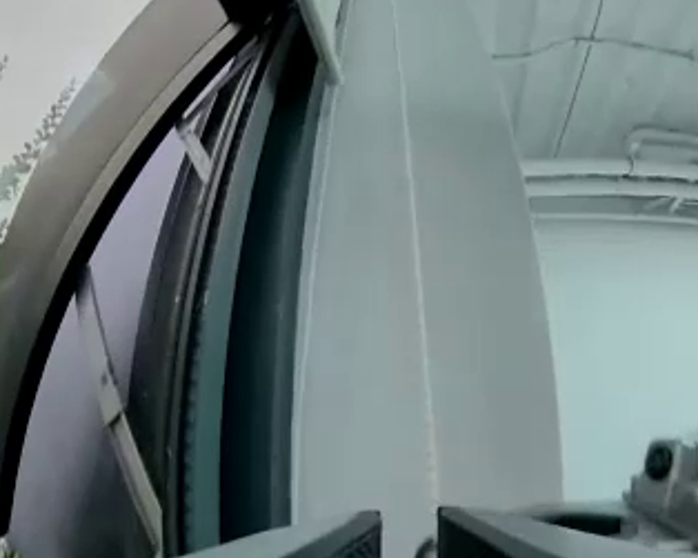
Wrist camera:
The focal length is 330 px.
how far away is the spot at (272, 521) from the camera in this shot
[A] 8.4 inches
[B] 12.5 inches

[A] 8.4 inches

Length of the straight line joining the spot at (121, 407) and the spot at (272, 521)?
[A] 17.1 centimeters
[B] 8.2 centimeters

[A] 17.1 centimeters

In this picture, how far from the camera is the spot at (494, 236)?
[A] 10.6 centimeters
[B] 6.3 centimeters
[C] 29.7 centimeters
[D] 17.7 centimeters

[C] 29.7 centimeters

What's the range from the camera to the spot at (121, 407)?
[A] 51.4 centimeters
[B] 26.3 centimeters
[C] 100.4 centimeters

[B] 26.3 centimeters

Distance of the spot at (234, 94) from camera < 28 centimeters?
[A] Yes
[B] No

[B] No

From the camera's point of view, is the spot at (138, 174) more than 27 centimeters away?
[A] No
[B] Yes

[B] Yes

